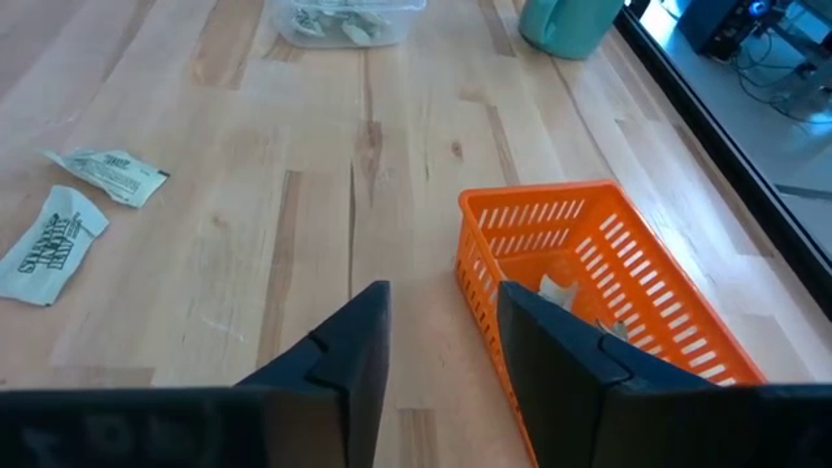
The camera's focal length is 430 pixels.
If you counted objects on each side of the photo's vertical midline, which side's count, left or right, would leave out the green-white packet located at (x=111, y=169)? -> Right
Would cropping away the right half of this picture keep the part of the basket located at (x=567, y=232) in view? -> No
